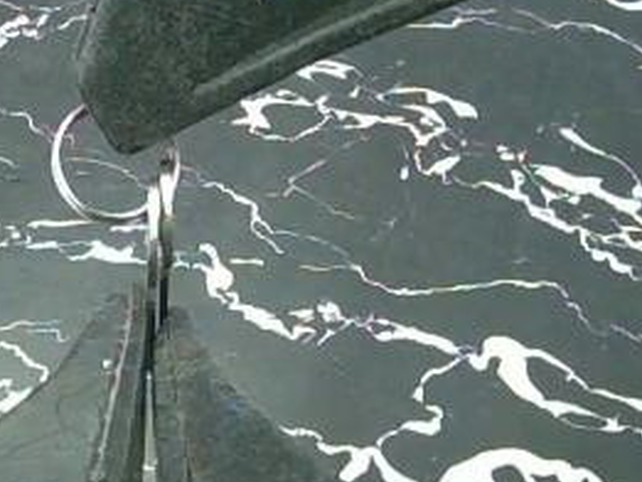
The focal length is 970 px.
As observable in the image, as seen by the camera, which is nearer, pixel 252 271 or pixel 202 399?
pixel 202 399

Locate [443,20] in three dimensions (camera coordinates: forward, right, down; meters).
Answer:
(0.435, 0.053, -0.097)

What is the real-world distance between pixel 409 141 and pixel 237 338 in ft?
0.38

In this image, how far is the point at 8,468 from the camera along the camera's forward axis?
8.2 cm

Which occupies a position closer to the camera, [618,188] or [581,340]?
[581,340]

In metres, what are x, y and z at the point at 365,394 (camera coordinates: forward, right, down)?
(0.313, 0.013, 0.048)

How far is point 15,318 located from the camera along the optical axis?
31.5cm

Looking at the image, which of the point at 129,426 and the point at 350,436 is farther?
the point at 350,436

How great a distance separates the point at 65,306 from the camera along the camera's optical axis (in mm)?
320

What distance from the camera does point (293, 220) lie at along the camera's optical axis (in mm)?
354

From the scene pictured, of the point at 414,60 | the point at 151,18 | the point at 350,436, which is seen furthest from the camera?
the point at 414,60

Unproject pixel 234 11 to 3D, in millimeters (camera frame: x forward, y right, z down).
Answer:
(114, -10, -27)

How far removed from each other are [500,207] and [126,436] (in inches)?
11.29

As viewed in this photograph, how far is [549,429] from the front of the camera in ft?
1.03

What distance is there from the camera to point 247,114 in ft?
1.27

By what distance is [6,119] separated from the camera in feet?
1.22

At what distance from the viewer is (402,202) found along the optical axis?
1.198 feet

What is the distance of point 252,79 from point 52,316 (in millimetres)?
220

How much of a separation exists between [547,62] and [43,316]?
0.24m

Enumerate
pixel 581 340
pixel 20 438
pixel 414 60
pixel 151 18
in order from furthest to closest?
pixel 414 60
pixel 581 340
pixel 151 18
pixel 20 438

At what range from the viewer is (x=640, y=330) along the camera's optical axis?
0.34 meters

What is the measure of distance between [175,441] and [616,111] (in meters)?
0.35

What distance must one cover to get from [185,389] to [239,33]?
4.3cm
